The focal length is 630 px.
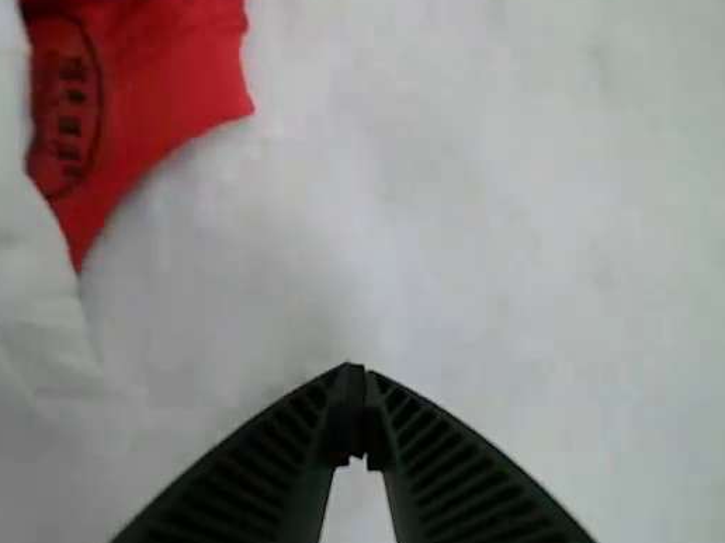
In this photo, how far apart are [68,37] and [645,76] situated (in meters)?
0.10

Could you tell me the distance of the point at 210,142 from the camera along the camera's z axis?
12.5 cm

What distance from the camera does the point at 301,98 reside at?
12.3cm

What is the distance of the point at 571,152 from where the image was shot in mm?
119

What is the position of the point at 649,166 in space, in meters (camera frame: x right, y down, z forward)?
(0.054, -0.020, 0.118)

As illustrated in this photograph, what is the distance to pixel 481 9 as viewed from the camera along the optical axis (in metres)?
0.12

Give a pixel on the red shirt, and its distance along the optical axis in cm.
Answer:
[131,72], 11.2 cm

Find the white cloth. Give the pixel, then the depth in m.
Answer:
(537,239), 0.123 m

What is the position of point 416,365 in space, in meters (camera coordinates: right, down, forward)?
(0.011, 0.020, 0.131)

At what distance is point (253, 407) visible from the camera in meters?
0.14

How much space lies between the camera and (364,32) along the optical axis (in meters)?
0.12

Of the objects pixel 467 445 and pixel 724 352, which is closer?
pixel 467 445

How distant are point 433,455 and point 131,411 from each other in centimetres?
7.1

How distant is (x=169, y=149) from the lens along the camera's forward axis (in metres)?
0.12

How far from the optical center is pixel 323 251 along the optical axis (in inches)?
5.04

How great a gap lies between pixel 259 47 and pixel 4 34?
41mm

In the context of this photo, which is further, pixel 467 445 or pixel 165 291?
pixel 165 291

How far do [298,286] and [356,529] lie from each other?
0.06m
